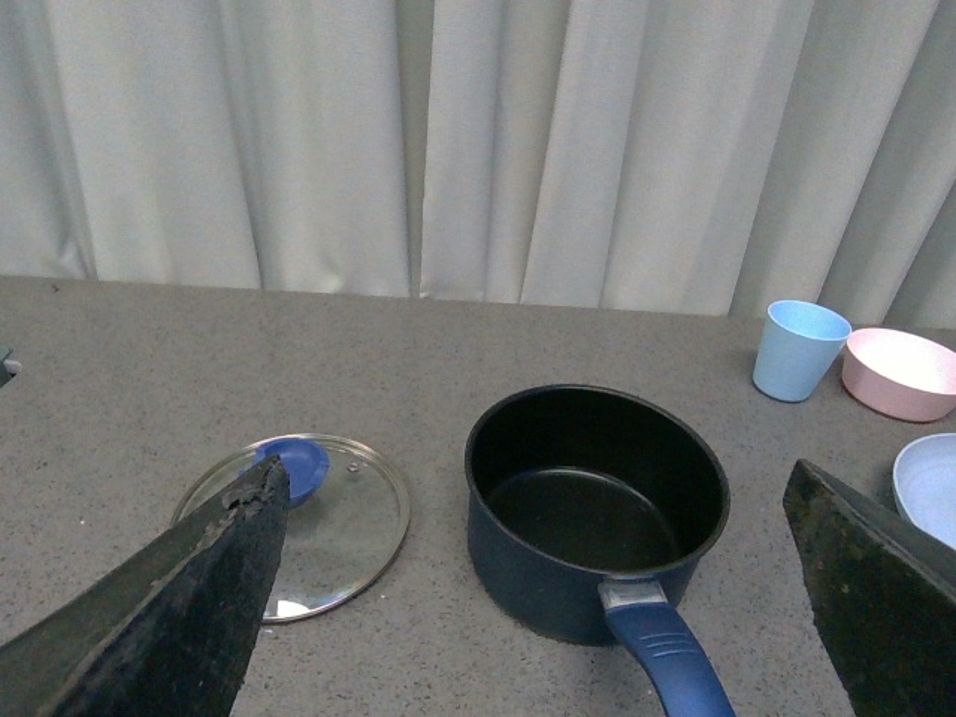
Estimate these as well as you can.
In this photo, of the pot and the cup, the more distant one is the cup.
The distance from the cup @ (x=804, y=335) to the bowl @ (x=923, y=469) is fifteen centimetres.
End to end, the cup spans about eleven centimetres.
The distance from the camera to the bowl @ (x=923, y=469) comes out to fifty-one centimetres.
